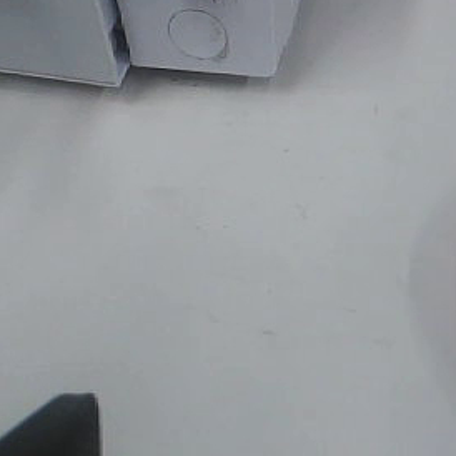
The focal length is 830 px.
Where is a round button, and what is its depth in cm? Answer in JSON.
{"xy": [197, 32], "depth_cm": 50.1}
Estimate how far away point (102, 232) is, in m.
0.46
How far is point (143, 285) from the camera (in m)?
0.44
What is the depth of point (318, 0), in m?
0.60
